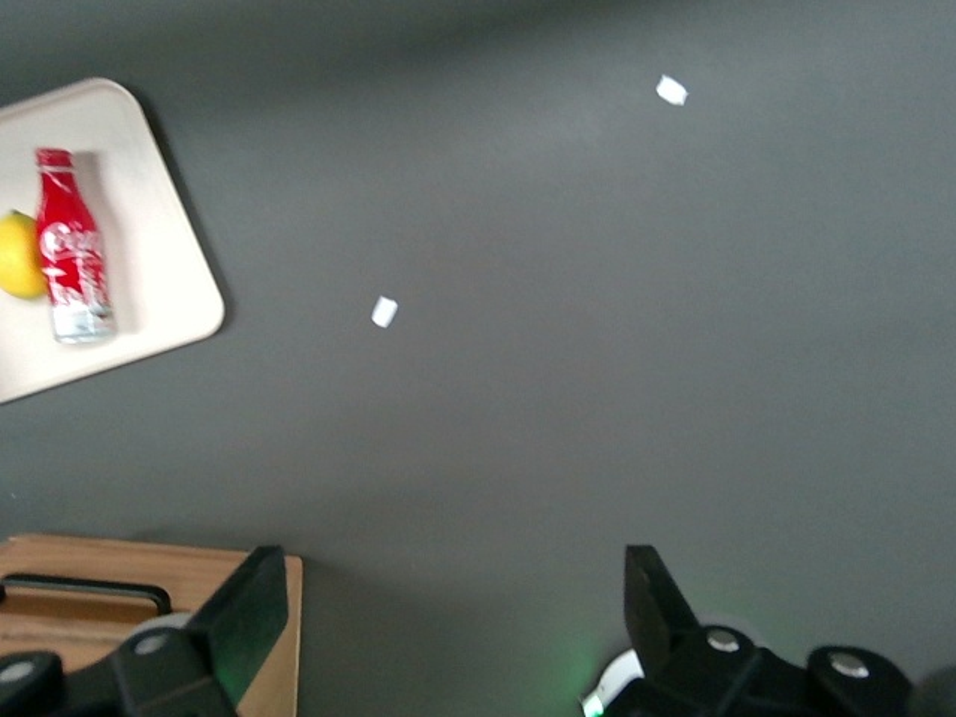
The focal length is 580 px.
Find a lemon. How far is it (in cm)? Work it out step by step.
Pixel: (18, 254)
Opposite edges: (23, 214), (23, 298)
Apparent size = 298 − 214 = 84 px
Real size ≈ 8.3 cm
Depth = focal length × real size / apparent size = 580 × 8.3 / 84 = 57.3 cm
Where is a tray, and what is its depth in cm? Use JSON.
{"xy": [165, 254], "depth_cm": 60.6}
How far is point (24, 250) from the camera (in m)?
0.555
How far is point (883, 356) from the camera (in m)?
0.665
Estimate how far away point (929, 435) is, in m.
0.689
